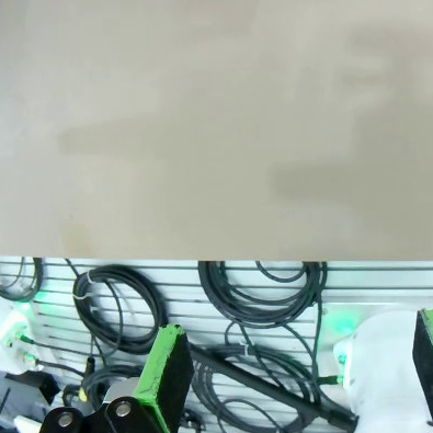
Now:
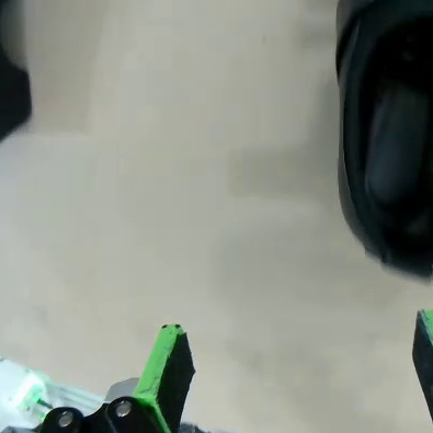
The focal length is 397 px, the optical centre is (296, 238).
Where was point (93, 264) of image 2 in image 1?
[23, 88]
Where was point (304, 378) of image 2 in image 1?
[194, 143]
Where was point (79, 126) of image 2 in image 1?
out of view
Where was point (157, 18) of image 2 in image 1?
out of view
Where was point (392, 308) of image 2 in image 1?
[251, 26]
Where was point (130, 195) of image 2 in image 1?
[46, 11]
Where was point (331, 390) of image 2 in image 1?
[224, 152]
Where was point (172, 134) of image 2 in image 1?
out of view
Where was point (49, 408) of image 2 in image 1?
[32, 343]
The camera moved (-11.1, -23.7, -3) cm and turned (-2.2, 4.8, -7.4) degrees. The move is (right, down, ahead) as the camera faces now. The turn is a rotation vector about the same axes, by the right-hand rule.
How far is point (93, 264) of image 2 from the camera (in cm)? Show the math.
Same point in image 1: (23, 88)
Lens distortion: too large to triangulate
Depth by eye ~ 33.2 cm
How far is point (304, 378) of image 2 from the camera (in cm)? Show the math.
Same point in image 1: (194, 143)
Lens distortion: too large to triangulate
Depth by eye ~ 35.0 cm
